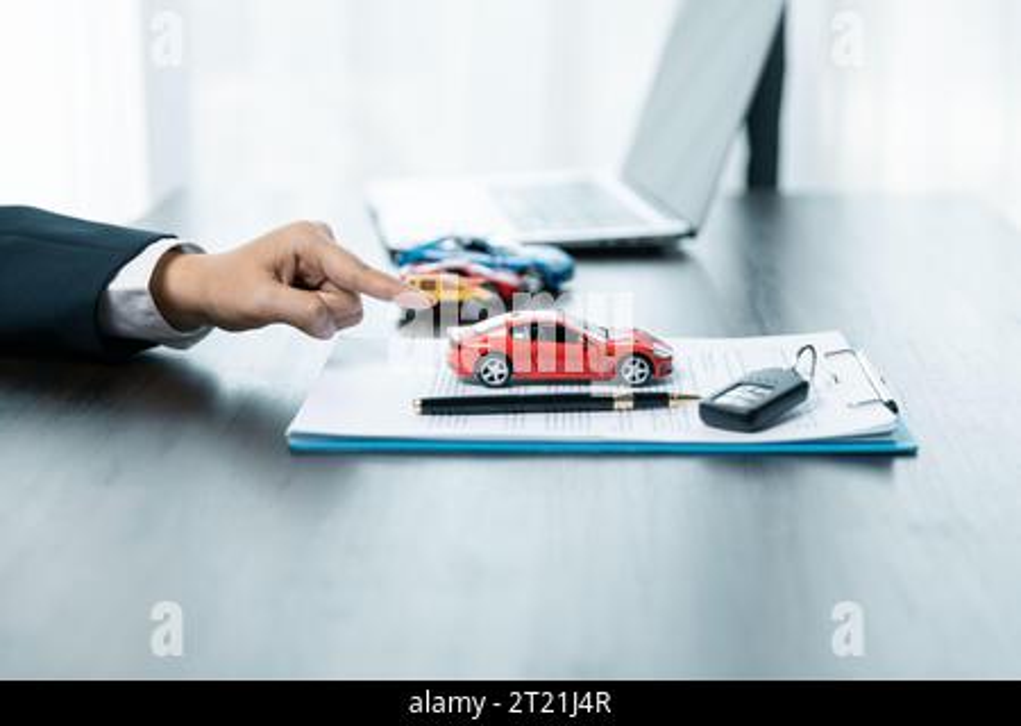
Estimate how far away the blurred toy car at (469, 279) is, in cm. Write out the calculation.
Edges: (406, 279), (540, 282)
True span across the view ≈ 11.2 cm
Span in pixels = √((540 − 406)² + (282 − 279)²) = 134 px
Focal length ≈ 1490 px
Depth = focal length × true span ÷ span in pixels = 1490 × 11.2 ÷ 134 = 124.5 cm
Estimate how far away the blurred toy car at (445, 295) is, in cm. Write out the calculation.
Edges: (404, 306), (502, 311)
True span across the view ≈ 7.8 cm
Span in pixels = √((502 − 404)² + (311 − 306)²) = 98 px
Depth = focal length × true span ÷ span in pixels = 1490 × 7.8 ÷ 98 = 118.6 cm
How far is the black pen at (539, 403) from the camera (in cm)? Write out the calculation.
Edges: (414, 407), (698, 399)
True span across the view ≈ 17.5 cm
Span in pixels = √((698 − 414)² + (407 − 399)²) = 284 px
Depth = focal length × true span ÷ span in pixels = 1490 × 17.5 ÷ 284 = 91.8 cm
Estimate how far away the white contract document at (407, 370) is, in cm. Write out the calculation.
Edges: (302, 401), (893, 397)
True span across the view ≈ 35.9 cm
Span in pixels = √((893 − 302)² + (401 − 397)²) = 591 px
Depth = focal length × true span ÷ span in pixels = 1490 × 35.9 ÷ 591 = 90.5 cm
